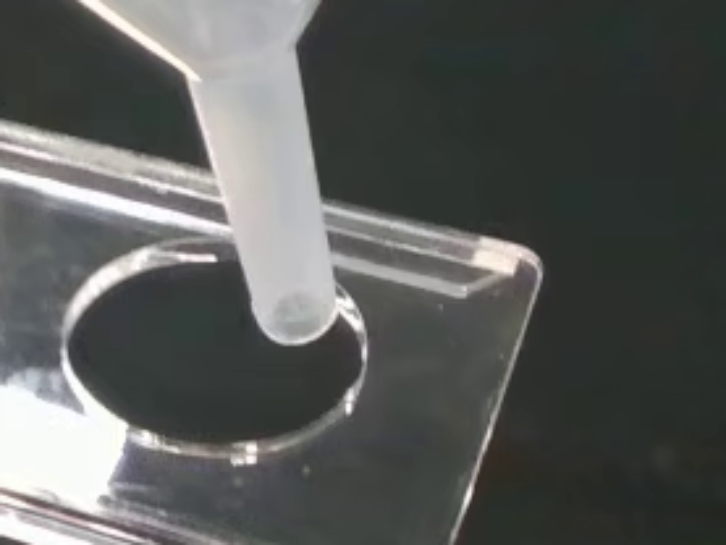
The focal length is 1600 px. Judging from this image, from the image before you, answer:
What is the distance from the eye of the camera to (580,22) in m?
0.651

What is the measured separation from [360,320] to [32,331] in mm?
49

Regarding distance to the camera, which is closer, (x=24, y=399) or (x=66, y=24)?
(x=24, y=399)

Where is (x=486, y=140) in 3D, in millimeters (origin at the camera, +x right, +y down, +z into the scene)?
(43, -47, 588)

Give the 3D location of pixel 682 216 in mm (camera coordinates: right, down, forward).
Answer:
(107, -18, 561)

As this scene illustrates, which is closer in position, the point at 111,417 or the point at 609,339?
the point at 111,417

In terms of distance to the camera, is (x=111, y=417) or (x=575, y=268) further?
(x=575, y=268)

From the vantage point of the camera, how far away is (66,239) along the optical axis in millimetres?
249

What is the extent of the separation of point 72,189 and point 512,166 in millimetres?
335

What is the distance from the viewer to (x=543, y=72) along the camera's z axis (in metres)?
0.622

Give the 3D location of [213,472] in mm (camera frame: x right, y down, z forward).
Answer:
(-20, 27, 216)

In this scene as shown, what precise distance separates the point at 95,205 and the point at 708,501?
10.25 inches

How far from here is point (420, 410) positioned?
0.748 ft

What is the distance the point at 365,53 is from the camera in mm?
626

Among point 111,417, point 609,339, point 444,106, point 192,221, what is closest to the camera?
point 111,417

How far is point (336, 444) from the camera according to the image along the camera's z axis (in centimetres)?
22.2

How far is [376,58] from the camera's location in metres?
0.623

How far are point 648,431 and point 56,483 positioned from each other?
296 mm

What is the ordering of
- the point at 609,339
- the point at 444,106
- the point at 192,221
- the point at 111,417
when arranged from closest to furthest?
the point at 111,417, the point at 192,221, the point at 609,339, the point at 444,106

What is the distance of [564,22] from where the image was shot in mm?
650

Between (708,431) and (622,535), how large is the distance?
0.169ft

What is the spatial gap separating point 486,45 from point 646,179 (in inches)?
3.75

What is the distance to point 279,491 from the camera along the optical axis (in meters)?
0.215
